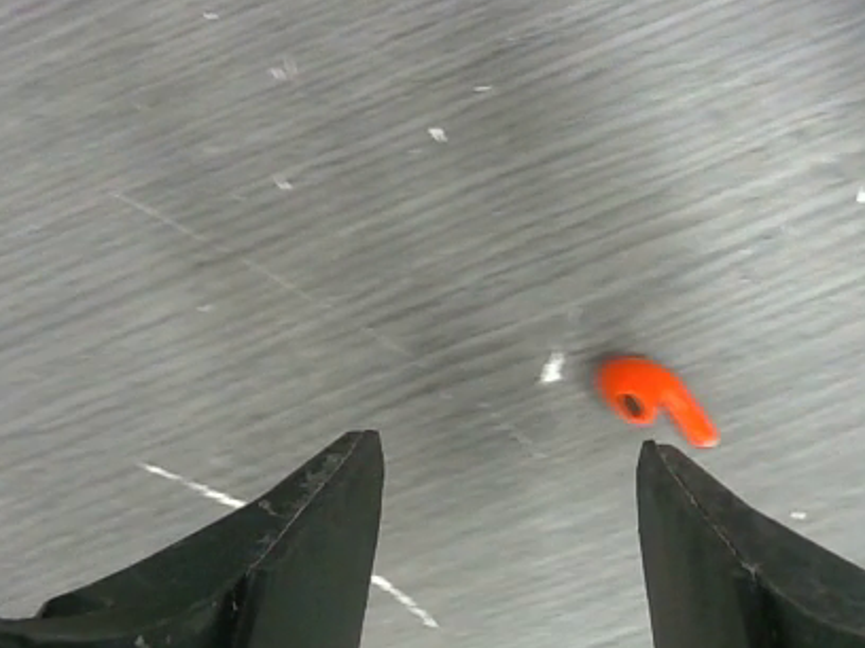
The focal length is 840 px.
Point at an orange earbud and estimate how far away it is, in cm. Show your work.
Pixel: (651, 394)
Opposite edges: (594, 373), (707, 416)
Size in the image = √((707 − 594)² + (416 − 373)²) = 121 px
Actual size ≈ 2.8 cm
Distance from the camera = focal length × actual size / size in the image = 840 × 2.8 / 121 = 19.4 cm
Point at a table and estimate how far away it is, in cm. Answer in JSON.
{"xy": [157, 102], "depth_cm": 17.0}
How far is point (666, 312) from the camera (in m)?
0.188
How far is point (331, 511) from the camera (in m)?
0.108
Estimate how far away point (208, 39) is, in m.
0.168
